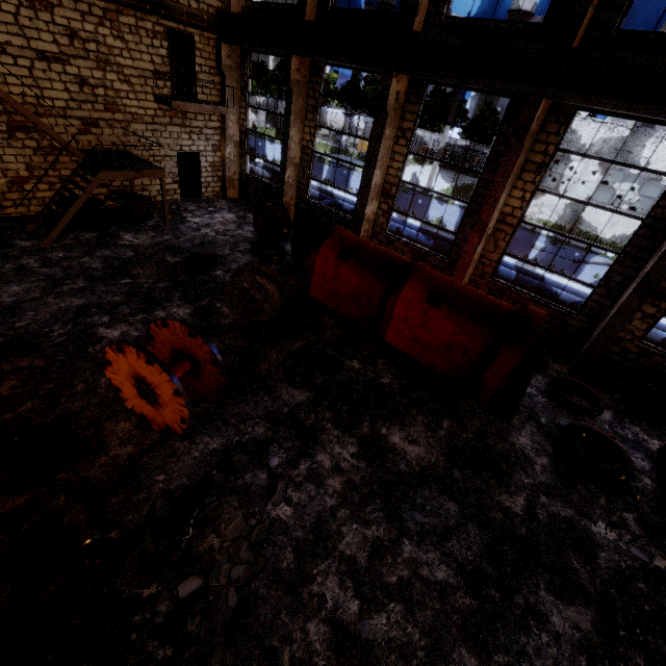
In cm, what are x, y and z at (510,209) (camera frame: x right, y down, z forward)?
(564, -392, 1059)

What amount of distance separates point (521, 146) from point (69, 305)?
12890mm

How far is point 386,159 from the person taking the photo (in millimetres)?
12359

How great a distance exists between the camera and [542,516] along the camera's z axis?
6.28 meters

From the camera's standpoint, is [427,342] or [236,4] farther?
[236,4]

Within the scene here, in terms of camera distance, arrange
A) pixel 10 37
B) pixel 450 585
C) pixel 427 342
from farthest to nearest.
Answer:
pixel 10 37 → pixel 427 342 → pixel 450 585

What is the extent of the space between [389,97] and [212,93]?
366 inches

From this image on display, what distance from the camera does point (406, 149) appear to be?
39.2 ft

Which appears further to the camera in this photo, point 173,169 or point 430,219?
point 430,219

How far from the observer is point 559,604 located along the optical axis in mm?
5164

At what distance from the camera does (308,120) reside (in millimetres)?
14039

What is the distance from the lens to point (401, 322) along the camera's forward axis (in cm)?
918

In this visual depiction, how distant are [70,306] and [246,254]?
5.95 m

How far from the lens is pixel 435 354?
8.86 metres

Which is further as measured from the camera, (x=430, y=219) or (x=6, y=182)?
(x=430, y=219)

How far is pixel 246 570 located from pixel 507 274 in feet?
46.6

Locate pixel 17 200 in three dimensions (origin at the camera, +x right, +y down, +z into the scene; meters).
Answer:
(-11.41, -4.79, 12.03)

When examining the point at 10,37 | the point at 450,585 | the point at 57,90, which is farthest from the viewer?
the point at 57,90

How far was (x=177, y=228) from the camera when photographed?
545 inches

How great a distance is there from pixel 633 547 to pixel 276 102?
57.5 m

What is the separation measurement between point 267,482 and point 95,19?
52.3 feet

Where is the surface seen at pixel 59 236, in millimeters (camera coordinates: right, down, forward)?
(-9485, -3342, 11562)

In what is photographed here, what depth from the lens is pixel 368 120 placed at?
44875 millimetres
